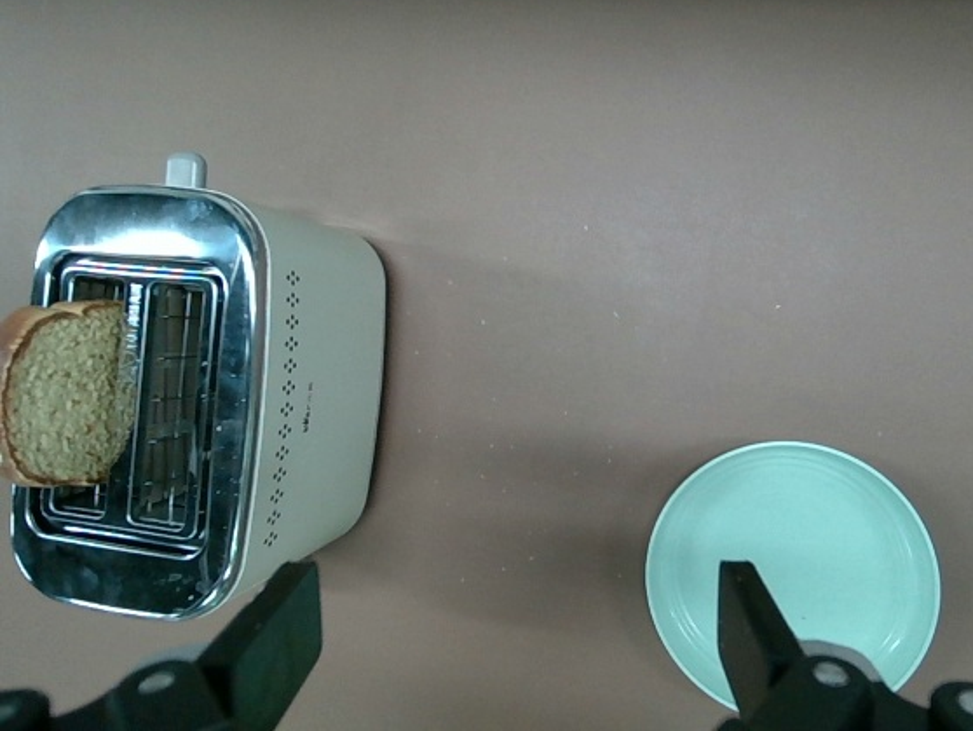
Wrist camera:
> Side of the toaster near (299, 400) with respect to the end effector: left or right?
Pretty sure it's left.
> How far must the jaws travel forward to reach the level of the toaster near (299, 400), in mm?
About 253 mm along the axis.
